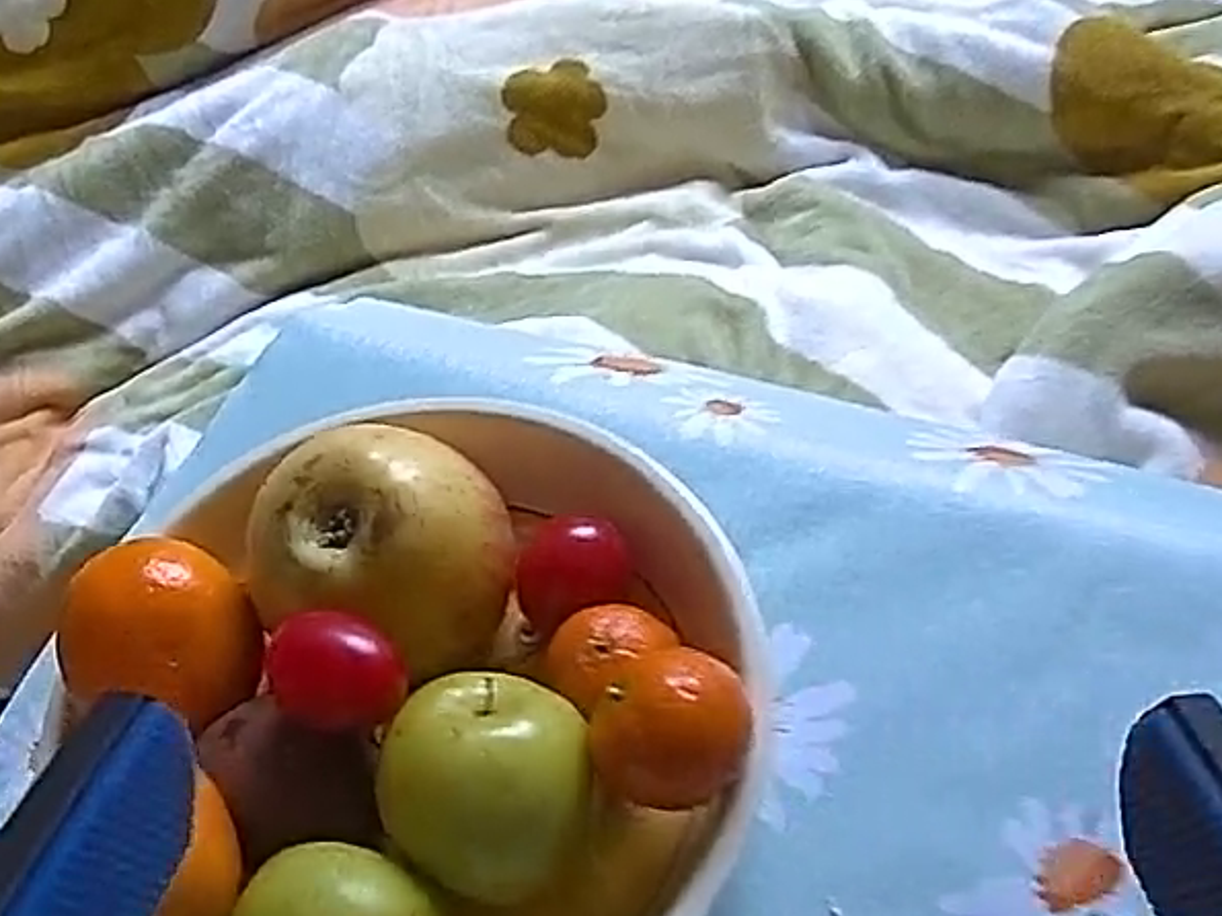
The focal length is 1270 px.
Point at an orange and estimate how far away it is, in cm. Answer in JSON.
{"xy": [670, 726], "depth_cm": 26.6}
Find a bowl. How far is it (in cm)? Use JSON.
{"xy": [557, 465], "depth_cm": 35.4}
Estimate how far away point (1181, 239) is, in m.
0.532
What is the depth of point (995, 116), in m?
0.688
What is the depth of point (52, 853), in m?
0.091
